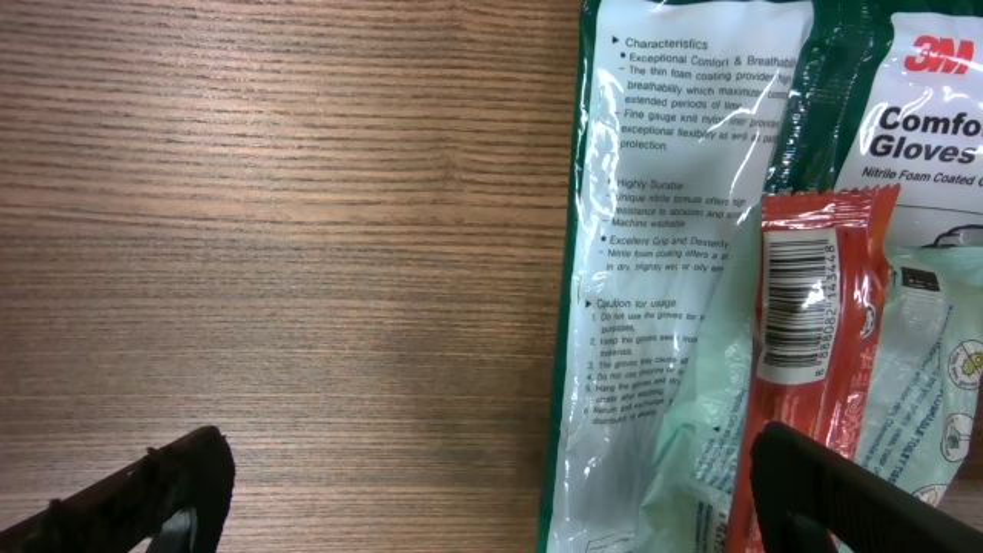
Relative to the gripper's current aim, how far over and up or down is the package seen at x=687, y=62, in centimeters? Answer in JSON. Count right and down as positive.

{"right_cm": 4.9, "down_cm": -6.6}

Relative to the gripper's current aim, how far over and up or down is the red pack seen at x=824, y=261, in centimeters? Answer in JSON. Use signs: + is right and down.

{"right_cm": 6.7, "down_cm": -3.2}

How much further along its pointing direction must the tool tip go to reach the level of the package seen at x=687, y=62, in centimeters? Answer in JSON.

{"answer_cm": 6.4}

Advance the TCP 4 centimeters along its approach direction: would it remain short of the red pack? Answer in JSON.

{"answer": false}

